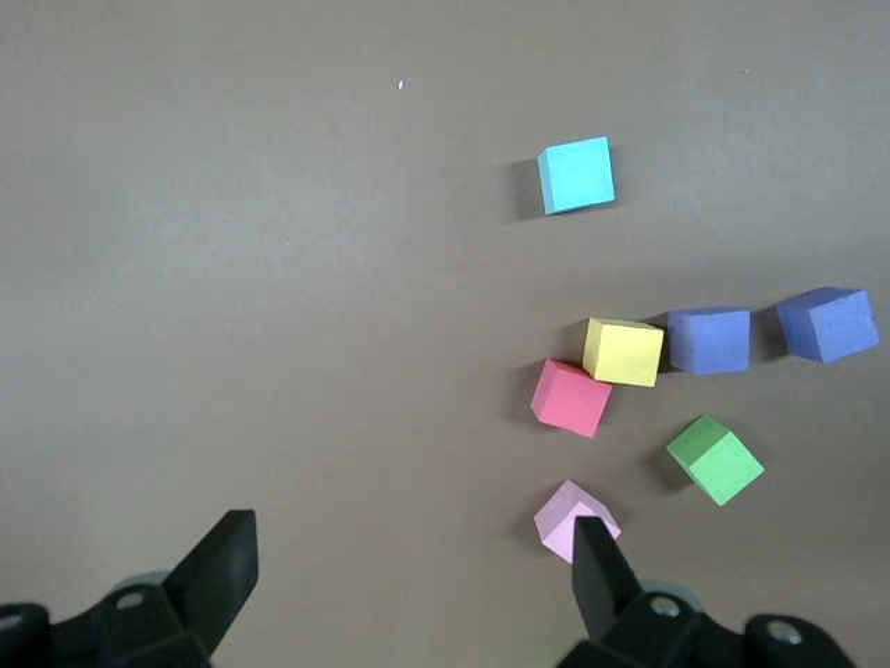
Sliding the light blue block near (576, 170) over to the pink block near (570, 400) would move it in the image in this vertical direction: down.
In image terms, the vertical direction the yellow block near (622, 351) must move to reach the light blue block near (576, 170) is up.
